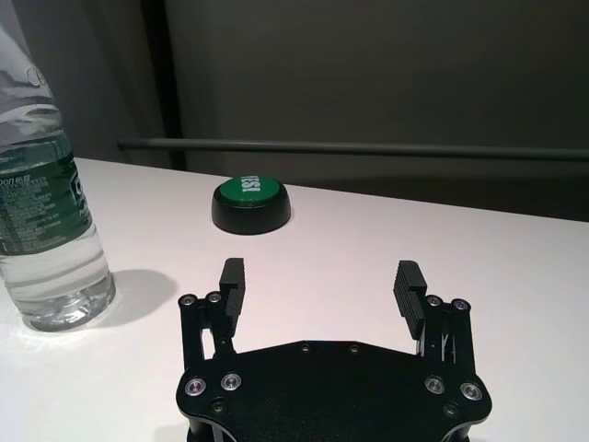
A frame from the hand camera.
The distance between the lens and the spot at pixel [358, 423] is 9.0 cm.
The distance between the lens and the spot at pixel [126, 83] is 72.4 cm.
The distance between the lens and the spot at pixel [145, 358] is 22.9 cm.
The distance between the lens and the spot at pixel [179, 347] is 23.7 cm.
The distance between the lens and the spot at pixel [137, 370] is 22.2 cm.
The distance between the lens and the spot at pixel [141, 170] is 49.2 cm.
